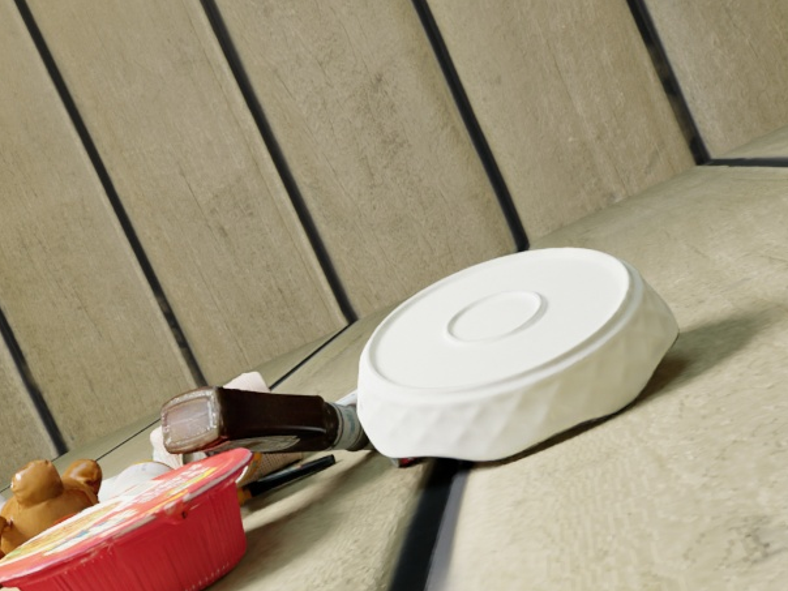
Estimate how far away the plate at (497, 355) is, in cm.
76.2
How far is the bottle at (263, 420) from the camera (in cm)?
89.1
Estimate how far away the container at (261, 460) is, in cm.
111.1
